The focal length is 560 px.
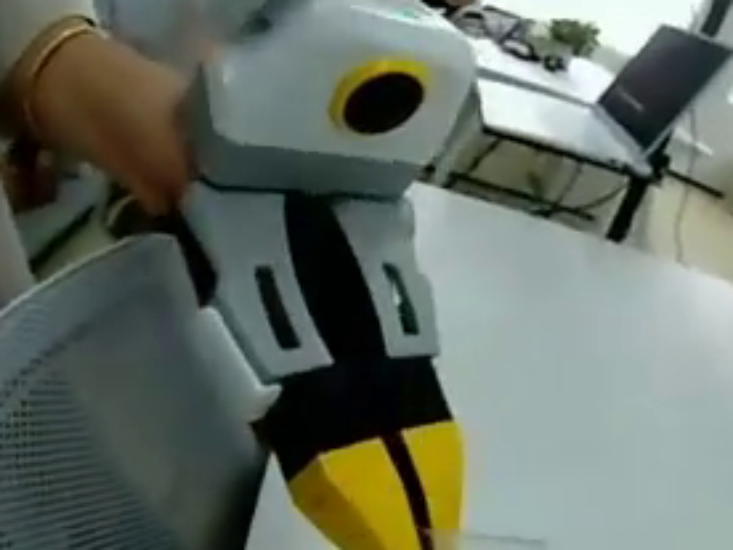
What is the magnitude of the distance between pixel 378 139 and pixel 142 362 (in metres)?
0.170

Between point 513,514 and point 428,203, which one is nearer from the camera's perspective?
point 513,514

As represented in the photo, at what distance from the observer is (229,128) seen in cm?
14.5

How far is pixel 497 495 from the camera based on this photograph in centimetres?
33.8

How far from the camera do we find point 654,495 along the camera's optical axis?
1.159 feet

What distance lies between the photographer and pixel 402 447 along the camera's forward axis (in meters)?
0.151

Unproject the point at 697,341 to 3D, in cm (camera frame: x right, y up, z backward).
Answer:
(38.0, -7.0, -56.8)

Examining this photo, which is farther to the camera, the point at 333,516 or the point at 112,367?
the point at 112,367

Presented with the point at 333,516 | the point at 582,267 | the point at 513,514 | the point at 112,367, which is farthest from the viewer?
the point at 582,267

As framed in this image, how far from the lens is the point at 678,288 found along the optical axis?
2.238ft

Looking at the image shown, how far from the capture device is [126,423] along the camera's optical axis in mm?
248

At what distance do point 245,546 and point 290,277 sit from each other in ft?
0.732

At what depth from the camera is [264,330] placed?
146mm

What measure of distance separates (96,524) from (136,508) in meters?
0.027

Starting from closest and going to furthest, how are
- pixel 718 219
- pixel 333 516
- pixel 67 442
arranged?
pixel 333 516 → pixel 67 442 → pixel 718 219

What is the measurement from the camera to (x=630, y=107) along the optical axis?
86.6 centimetres

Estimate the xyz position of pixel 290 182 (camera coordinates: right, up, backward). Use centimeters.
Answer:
(-2.4, 2.8, -16.8)

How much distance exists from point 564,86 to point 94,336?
231.2cm

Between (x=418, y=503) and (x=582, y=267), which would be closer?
(x=418, y=503)

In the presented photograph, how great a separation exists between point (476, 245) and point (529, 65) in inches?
87.16

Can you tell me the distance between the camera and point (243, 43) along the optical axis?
0.476 feet

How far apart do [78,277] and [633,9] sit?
4.729 metres

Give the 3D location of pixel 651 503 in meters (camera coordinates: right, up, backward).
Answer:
(0.205, -0.166, -0.347)
